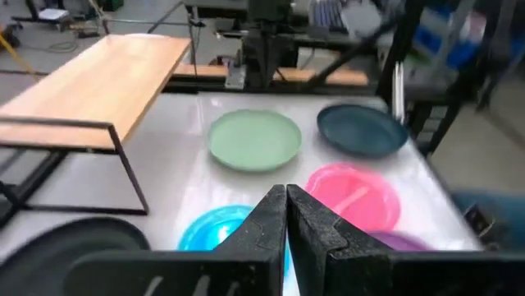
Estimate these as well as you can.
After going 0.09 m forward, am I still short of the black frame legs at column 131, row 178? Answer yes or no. yes
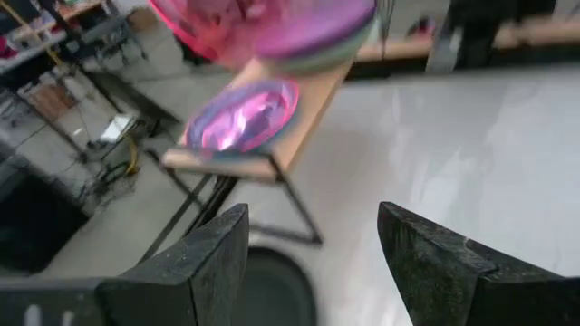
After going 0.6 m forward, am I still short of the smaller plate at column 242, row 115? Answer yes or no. no
